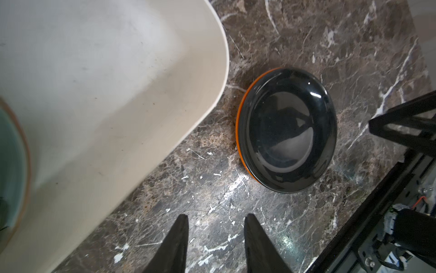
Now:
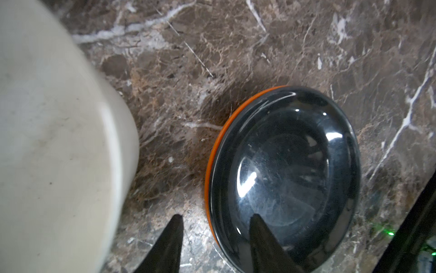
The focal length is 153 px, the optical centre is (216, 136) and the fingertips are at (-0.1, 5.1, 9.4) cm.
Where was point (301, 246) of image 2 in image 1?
[293, 175]
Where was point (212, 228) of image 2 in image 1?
[240, 148]
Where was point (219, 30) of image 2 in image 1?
[250, 30]
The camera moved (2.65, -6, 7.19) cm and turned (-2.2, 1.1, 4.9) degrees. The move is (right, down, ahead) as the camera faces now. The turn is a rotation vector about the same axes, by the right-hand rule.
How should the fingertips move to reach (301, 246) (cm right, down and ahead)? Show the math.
In image 1: (293, 175)
Lens distortion: small
Corrected for the turn = (293, 175) rotated by (2.2, -1.1, -4.9) degrees = (291, 162)
Parallax in y = 162 - 246 = -84 px
Pixels from centre = 162 - 136 = 26 px
Depth = (focal length * move down - pixels from centre * move ahead) / parallax = (153 * (-6) - 26 * 7.19) / (-84) = (-918 - 186.94) / (-84) = -1104.94 / (-84) = 13.2 cm
Right of the camera: about 7.5 cm
Down from the camera: about 8.9 cm
From the fingertips = (right, down, depth) - fingertips = (7.5, 8.9, 13.2) - (-0.1, 5.1, 9.4) = (7.6, 3.8, 3.8) cm
Between the fingers? no
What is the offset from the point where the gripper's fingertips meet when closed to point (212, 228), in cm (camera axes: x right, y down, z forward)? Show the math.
In image 1: (240, 148)
Lens distortion: small
Corrected for the turn = (240, 148) rotated by (2.2, -1.1, -4.9) degrees = (238, 140)
Parallax in y = 140 - 228 = -88 px
Pixels from centre = 140 - 136 = 4 px
Depth = (focal length * move down - pixels from centre * move ahead) / parallax = (153 * (-6) - 4 * 7.19) / (-88) = (-918 - 28.76) / (-88) = -946.76 / (-88) = 10.8 cm
Right of the camera: about -0.2 cm
Down from the camera: about 6.0 cm
From the fingertips = (right, down, depth) - fingertips = (-0.2, 6.0, 10.8) - (-0.1, 5.1, 9.4) = (-0.1, 0.9, 1.4) cm
Between the fingers? maybe
